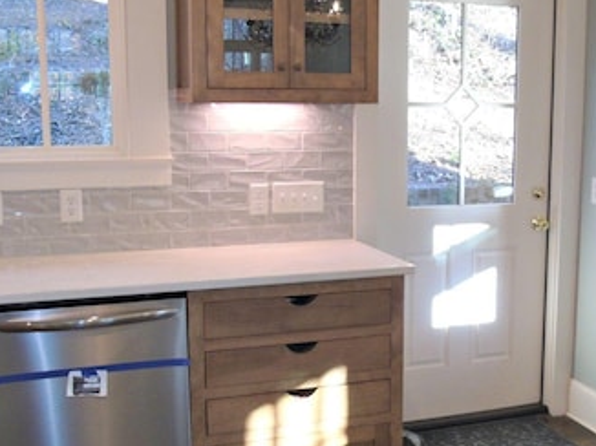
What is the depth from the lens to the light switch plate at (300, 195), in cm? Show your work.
Edge pixels: (270, 198), (324, 196)
Actual size parallel to the image plane ≈ 20.4 cm
Size in the image = sqrt((324 - 270)^2 + (198 - 196)^2) = 54 px
Focal length ≈ 850 px
Depth = focal length * actual size / size in the image = 850 * 20.4 / 54 = 321.1 cm
